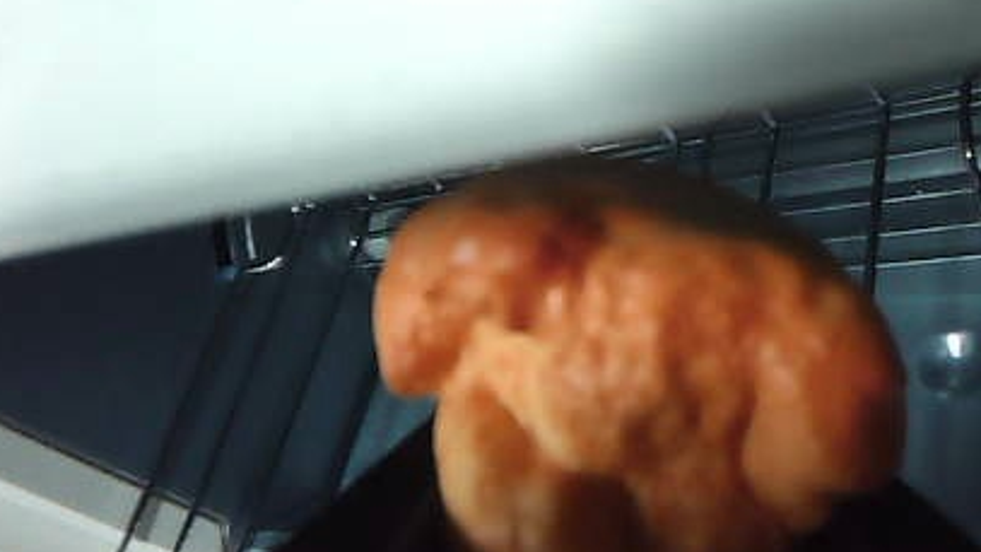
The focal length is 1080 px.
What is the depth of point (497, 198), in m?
0.09
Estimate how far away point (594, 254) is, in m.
0.08
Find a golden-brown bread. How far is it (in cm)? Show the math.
Location: (661, 377)
Edge pixels: (454, 522), (788, 226)
Span in pixels = sqrt((788 - 454)**2 + (522 - 226)**2) = 446 px
Actual span ~ 3.5 cm
Distance from the camera = focal length * actual span / span in pixels = 1080 * 3.5 / 446 = 8.5 cm
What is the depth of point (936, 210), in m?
0.25
